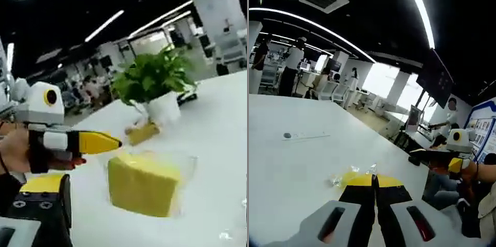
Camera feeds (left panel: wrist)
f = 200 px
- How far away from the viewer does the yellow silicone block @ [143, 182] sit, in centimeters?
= 23.1
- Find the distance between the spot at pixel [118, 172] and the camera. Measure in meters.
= 0.243
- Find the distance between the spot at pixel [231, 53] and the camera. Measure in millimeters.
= 3106
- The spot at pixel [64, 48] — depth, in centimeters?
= 546.1
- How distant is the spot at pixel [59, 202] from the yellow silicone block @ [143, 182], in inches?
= 6.1
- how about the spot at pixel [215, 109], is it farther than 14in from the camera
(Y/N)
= Y.
